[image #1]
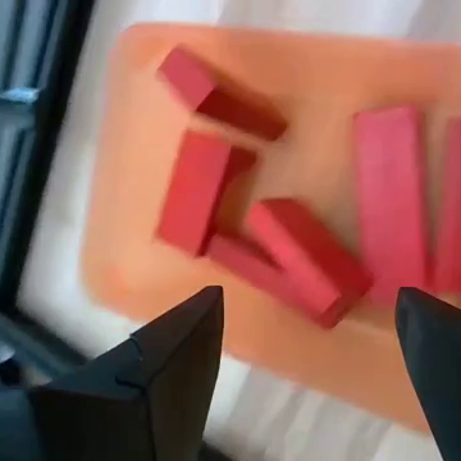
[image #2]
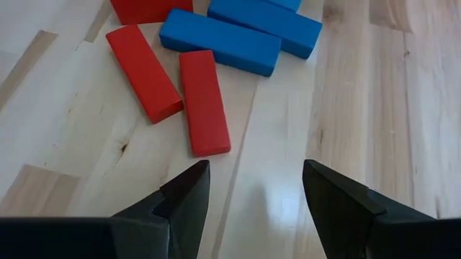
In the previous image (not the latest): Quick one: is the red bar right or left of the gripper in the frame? Right.
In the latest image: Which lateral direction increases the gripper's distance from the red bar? Right.
